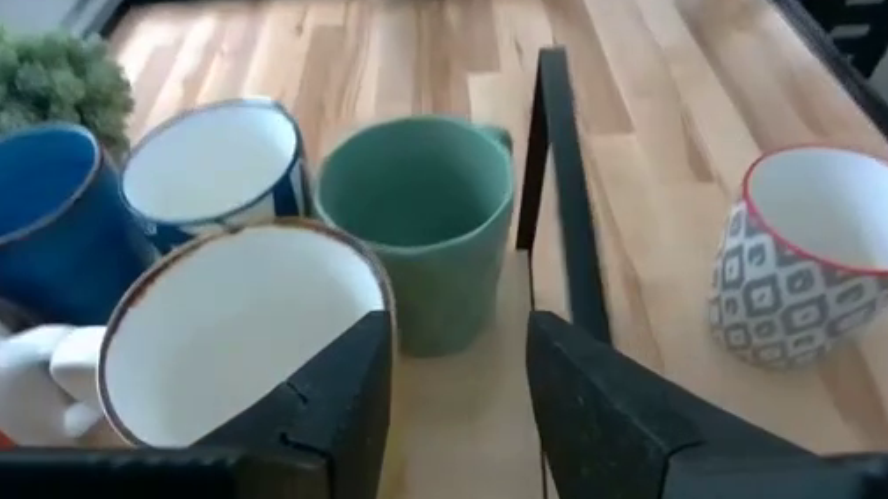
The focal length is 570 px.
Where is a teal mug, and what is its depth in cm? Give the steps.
Pixel: (414, 192)
Opposite edges: (414, 116), (414, 355)
Size in pixels = 355 - 116 = 239 px
Actual size ≈ 12.9 cm
Depth = focal length * actual size / size in pixels = 570 * 12.9 / 239 = 30.8 cm
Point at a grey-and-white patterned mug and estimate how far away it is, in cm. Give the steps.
Pixel: (843, 227)
Opposite edges: (787, 368), (873, 157)
Size in pixels = sqrt((873 - 787)^2 + (368 - 157)^2) = 228 px
Actual size ≈ 11.8 cm
Depth = focal length * actual size / size in pixels = 570 * 11.8 / 228 = 29.5 cm
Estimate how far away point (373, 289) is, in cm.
20.5
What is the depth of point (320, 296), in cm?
20.9
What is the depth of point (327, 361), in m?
0.082
